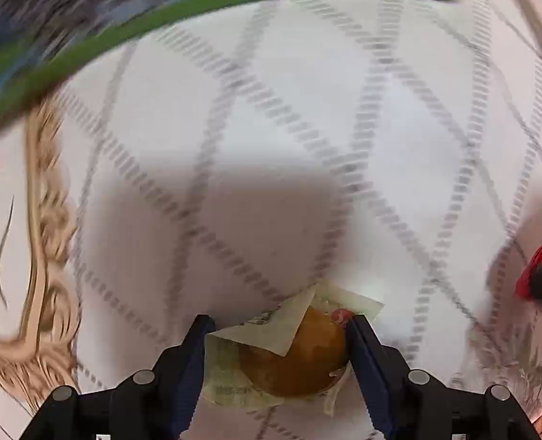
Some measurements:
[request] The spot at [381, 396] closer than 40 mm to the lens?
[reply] no
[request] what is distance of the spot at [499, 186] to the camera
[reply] I'd say 105 mm.
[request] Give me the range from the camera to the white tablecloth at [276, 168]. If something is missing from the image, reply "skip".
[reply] About 105 mm from the camera.
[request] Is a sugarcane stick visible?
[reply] no
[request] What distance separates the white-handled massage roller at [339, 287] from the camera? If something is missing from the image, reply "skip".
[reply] skip
